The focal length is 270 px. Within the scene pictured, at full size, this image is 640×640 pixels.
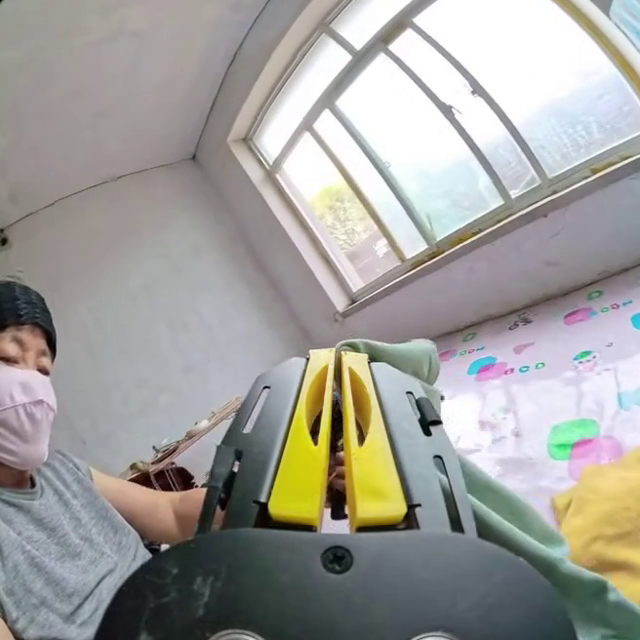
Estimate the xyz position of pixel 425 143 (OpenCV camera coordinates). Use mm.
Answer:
(702, -1221, 1609)

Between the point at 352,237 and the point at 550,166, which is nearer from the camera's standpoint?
the point at 550,166

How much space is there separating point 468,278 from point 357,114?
4.788 feet

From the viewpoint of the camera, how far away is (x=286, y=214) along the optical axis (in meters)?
2.46

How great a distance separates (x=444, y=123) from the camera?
1464 mm

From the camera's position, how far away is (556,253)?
1.23 m

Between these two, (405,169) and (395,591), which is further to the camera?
(405,169)

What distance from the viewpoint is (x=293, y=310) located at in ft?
9.30

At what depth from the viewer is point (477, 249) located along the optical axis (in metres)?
1.54

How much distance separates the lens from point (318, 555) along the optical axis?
41 mm

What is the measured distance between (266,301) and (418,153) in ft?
6.15

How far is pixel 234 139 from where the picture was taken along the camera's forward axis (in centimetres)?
240.9

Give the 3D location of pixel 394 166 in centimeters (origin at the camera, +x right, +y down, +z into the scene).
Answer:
(52.8, -113.0, 181.7)

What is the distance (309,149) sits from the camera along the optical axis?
7.193 feet

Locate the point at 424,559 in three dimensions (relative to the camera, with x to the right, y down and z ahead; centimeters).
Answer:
(2.0, 4.6, 3.8)

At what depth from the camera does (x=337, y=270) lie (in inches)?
97.35

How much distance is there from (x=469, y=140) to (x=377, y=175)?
2.398ft

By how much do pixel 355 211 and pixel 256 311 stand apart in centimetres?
129.8

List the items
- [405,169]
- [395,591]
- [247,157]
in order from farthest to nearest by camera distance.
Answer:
[247,157] → [405,169] → [395,591]

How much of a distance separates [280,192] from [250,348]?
1.50 m

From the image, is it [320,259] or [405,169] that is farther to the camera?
[320,259]

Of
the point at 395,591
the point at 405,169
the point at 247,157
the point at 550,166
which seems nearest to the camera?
the point at 395,591

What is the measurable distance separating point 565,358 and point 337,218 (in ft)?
6.58
